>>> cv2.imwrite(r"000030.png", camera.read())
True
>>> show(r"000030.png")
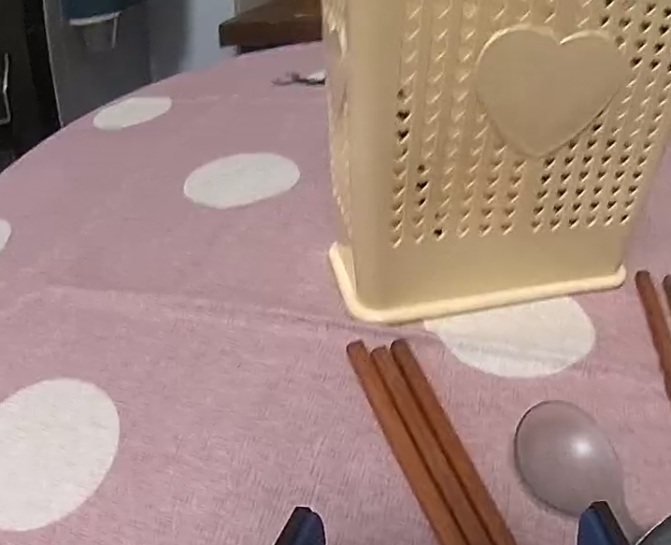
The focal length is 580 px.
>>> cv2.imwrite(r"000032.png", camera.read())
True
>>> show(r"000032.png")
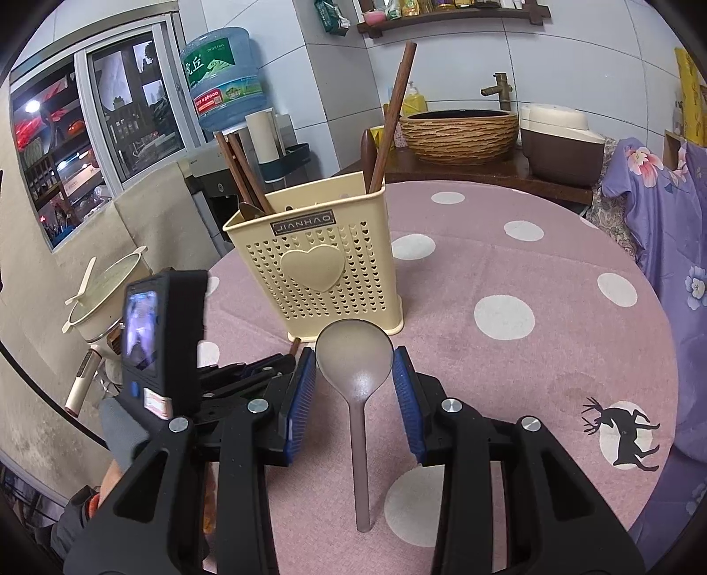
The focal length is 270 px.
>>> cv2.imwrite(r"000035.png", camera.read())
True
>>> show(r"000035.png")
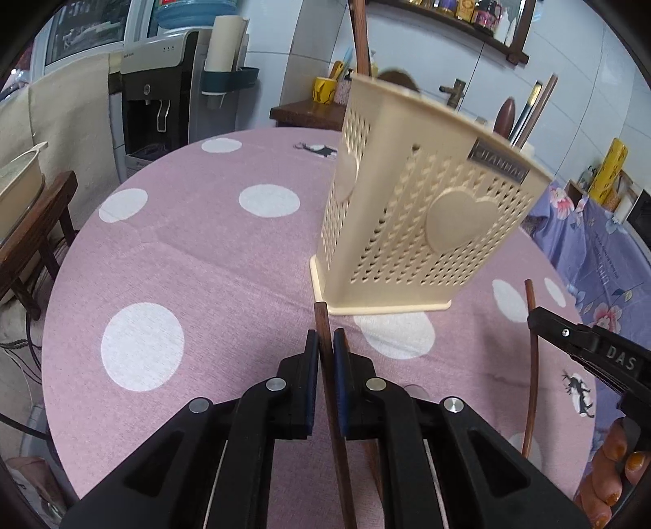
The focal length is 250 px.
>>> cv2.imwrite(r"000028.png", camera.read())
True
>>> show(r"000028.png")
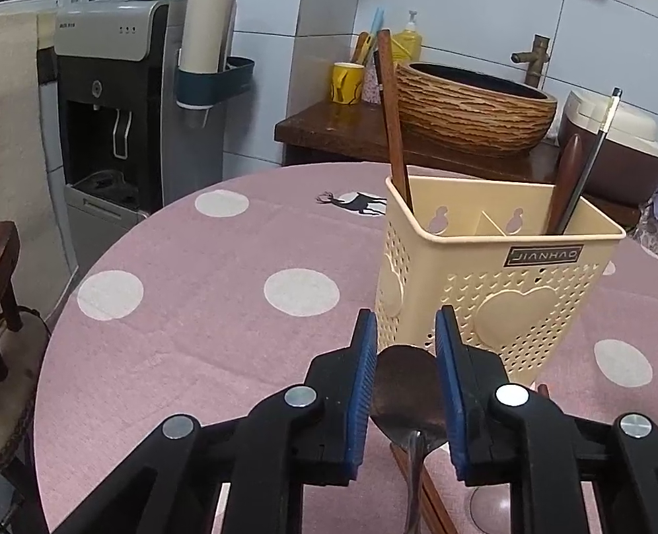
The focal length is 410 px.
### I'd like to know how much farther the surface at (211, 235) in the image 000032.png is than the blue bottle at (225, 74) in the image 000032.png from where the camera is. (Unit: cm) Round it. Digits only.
42

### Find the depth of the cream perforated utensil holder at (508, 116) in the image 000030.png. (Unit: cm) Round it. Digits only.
18

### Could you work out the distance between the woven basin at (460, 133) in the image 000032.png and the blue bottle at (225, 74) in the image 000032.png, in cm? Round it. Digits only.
74

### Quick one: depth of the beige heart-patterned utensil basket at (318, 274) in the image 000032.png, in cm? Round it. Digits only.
24

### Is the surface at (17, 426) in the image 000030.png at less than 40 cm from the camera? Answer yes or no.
yes

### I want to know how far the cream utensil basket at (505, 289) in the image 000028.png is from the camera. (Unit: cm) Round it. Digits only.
20

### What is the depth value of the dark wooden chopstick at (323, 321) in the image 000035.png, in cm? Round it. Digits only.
12

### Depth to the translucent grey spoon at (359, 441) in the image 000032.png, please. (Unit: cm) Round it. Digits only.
12

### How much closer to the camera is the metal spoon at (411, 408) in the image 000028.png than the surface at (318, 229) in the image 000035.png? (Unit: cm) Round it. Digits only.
13

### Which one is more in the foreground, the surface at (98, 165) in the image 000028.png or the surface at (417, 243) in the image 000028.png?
surface at (417, 243) in the image 000028.png

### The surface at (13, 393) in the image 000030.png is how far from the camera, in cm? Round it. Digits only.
21

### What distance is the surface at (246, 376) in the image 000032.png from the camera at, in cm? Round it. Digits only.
20

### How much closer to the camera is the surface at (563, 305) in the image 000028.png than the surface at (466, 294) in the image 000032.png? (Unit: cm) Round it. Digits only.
8

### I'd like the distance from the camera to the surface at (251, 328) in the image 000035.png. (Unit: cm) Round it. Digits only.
16

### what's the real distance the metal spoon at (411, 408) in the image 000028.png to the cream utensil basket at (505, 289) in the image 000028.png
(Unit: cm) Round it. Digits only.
11

